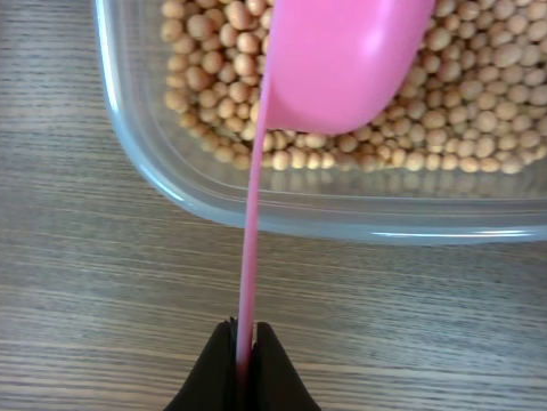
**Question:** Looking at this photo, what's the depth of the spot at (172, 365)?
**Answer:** About 203 mm.

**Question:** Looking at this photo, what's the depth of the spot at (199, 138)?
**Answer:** About 119 mm.

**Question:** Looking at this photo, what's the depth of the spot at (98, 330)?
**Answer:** About 196 mm.

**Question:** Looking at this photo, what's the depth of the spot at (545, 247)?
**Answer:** About 186 mm.

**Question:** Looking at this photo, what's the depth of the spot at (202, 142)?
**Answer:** About 119 mm.

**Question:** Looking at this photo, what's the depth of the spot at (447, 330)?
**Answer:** About 198 mm.

